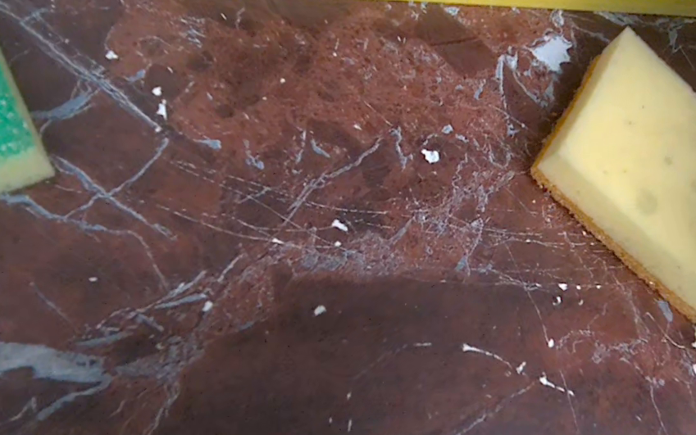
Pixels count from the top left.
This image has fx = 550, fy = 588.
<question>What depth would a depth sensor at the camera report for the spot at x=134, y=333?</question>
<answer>15.2 centimeters</answer>
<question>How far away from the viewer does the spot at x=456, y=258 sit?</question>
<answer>18.2 centimeters</answer>
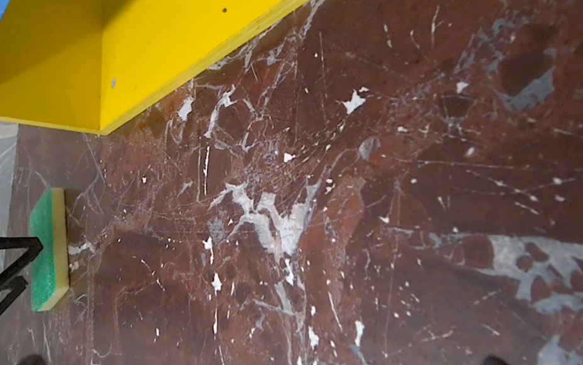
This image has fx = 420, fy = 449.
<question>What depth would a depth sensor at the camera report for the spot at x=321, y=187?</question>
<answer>22.2 centimeters</answer>
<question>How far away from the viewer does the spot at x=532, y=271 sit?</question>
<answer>15.7 centimeters</answer>
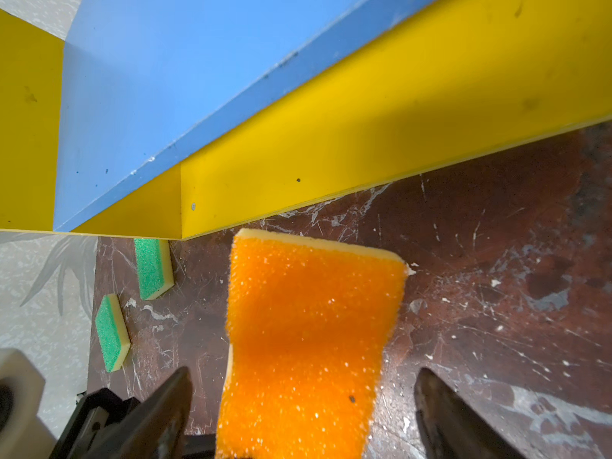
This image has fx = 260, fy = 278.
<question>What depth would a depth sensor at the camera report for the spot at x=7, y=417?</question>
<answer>9.4 centimeters</answer>
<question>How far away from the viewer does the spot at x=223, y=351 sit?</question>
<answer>30.2 centimeters</answer>
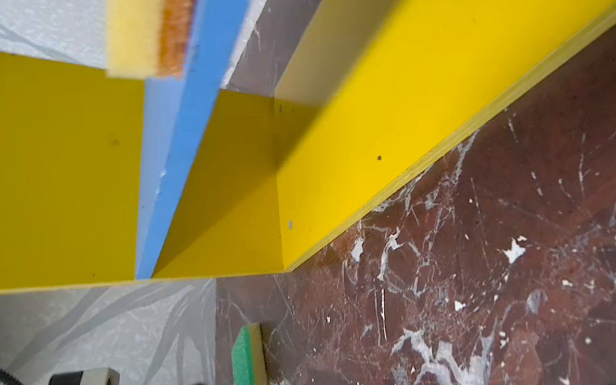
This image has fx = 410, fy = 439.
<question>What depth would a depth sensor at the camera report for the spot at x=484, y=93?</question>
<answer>18.9 centimeters</answer>
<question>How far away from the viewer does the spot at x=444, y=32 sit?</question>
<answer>21.8 centimeters</answer>
